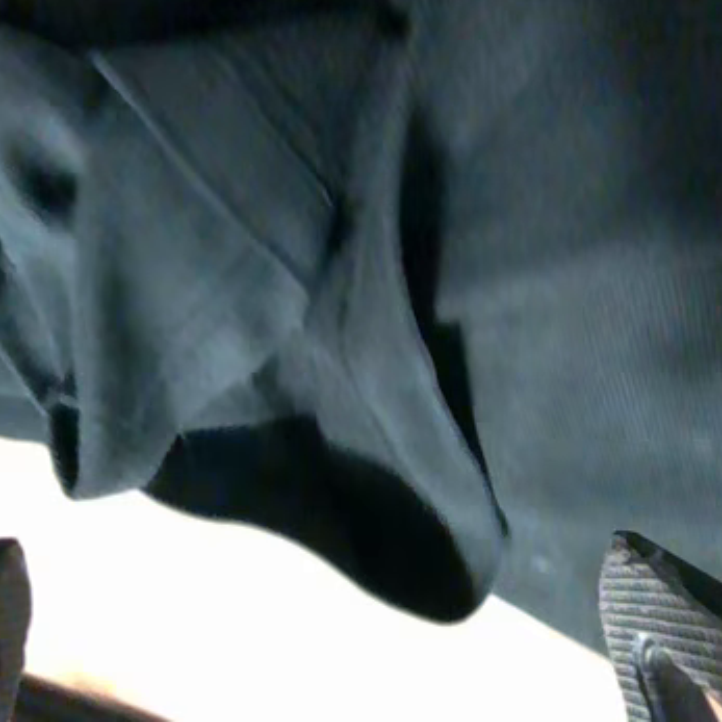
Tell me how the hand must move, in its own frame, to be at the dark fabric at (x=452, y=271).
right 26 millimetres / up 31 millimetres / forward 49 millimetres
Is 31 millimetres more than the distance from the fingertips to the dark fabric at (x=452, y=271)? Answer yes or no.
no
